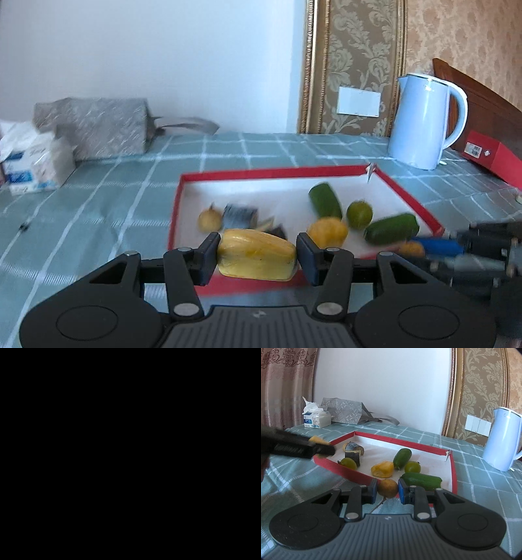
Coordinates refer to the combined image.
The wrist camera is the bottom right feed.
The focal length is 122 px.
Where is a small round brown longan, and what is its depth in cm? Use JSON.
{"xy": [387, 488], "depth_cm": 12.4}
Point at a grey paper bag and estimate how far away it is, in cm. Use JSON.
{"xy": [342, 413], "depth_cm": 59.0}
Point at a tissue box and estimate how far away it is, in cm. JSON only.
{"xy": [316, 420], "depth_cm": 49.9}
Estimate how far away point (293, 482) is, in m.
0.189
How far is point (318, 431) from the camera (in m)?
0.473
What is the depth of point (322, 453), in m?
0.146
